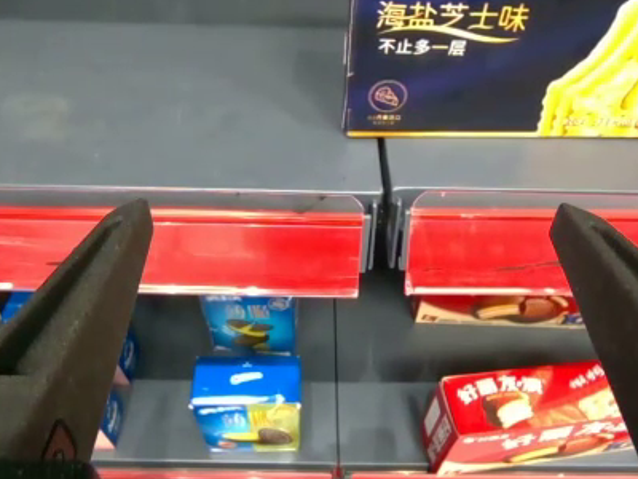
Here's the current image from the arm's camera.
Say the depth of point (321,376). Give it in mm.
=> approximately 597 mm
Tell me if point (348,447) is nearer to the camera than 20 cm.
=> no
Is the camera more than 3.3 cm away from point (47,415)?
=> yes
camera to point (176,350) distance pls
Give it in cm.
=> approximately 60.6 cm
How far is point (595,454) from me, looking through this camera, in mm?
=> approximately 535 mm
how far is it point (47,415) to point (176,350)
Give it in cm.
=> approximately 55.8 cm
